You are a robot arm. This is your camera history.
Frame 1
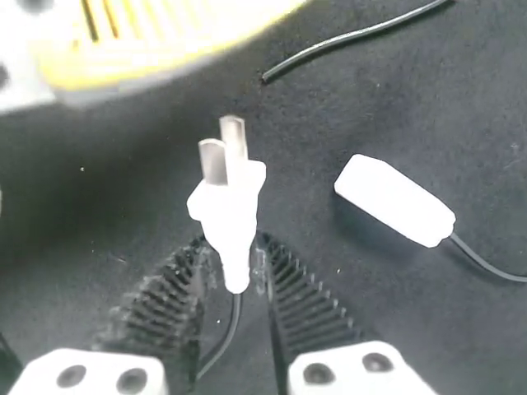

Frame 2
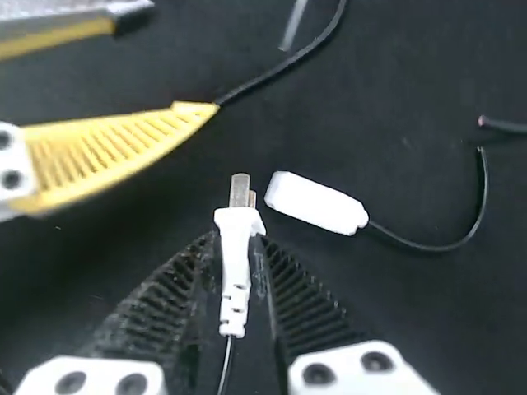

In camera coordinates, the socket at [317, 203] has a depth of 7.6 inches.
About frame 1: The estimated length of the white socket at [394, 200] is 2.1 inches.
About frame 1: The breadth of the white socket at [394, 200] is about 0.8 inches.
